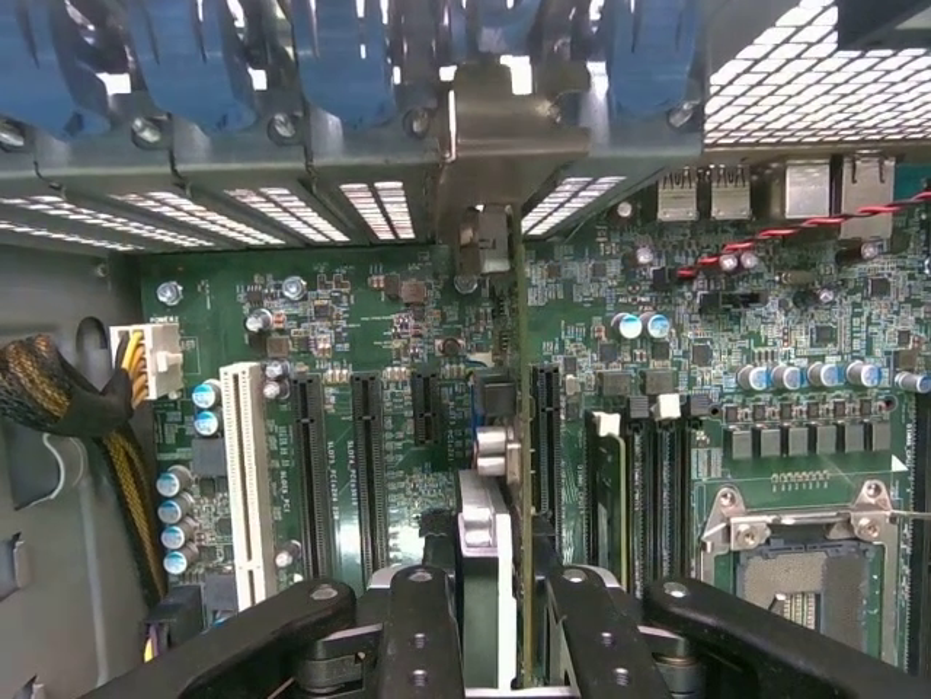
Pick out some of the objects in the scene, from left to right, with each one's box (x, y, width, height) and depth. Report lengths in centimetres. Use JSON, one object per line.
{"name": "black braided cable", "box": [0, 335, 167, 271], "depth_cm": 12.8}
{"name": "green motherboard", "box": [141, 211, 790, 453], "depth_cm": 20.6}

